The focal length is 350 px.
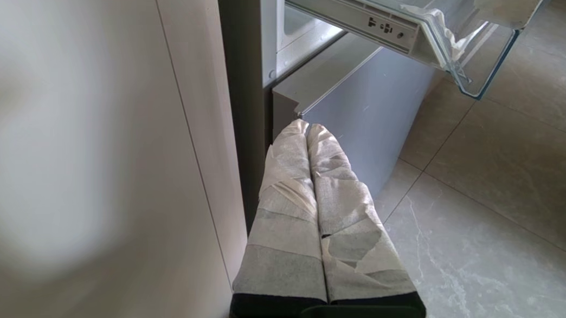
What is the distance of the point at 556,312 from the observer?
108.8cm

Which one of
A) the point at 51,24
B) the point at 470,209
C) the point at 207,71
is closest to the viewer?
the point at 51,24

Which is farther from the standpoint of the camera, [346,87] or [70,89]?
[346,87]

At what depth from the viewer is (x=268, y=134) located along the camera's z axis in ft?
1.653

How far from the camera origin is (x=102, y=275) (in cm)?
38.3

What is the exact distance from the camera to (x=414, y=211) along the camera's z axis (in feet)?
4.201

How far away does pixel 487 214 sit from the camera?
1284 mm

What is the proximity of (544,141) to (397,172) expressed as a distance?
0.687 meters

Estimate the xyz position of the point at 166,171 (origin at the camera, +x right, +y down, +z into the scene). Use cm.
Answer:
(-13.0, 1.4, 39.1)

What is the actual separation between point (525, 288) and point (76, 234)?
1.303 metres

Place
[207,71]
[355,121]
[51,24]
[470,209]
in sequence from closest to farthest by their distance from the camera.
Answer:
1. [51,24]
2. [207,71]
3. [355,121]
4. [470,209]

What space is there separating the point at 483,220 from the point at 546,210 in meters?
0.252

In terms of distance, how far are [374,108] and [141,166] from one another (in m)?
0.447

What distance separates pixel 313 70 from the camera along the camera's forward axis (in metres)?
0.464

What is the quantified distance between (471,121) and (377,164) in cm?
84.4

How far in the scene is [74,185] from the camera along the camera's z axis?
295 millimetres

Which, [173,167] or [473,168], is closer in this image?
[173,167]

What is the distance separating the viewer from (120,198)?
34.8cm

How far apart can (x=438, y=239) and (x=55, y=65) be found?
4.101 feet

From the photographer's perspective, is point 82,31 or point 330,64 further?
point 330,64

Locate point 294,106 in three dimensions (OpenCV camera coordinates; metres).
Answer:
(0.014, -0.064, 0.429)

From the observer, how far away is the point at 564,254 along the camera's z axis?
1198 mm

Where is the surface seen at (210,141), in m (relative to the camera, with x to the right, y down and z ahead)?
(-0.090, -0.022, 0.436)
